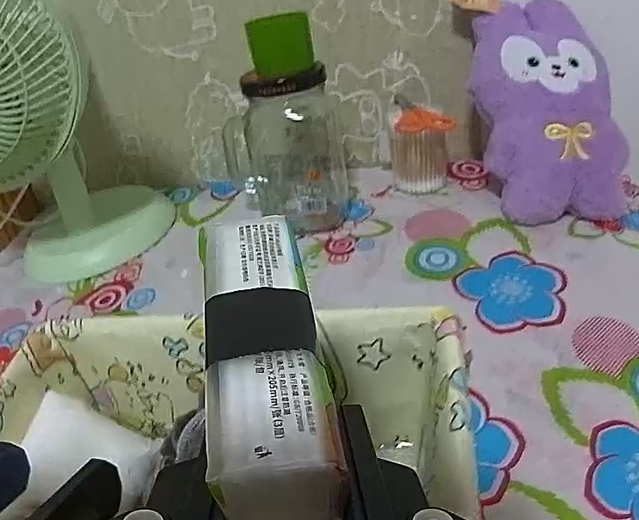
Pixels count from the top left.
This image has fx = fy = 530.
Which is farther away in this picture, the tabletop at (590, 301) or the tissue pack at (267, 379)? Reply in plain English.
Depth comparison of the tabletop at (590, 301) and the tissue pack at (267, 379): the farther is the tabletop.
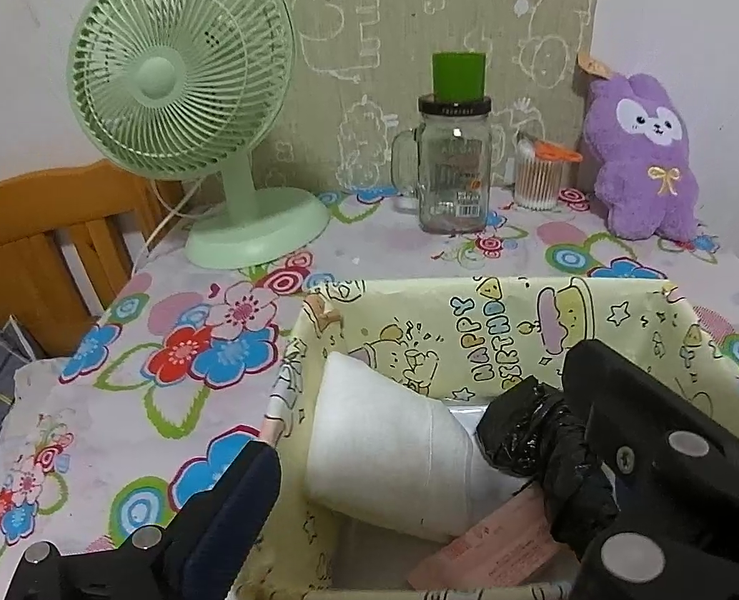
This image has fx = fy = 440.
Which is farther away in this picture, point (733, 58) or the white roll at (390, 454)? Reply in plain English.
Depth comparison of point (733, 58) and the white roll at (390, 454): the farther is point (733, 58).
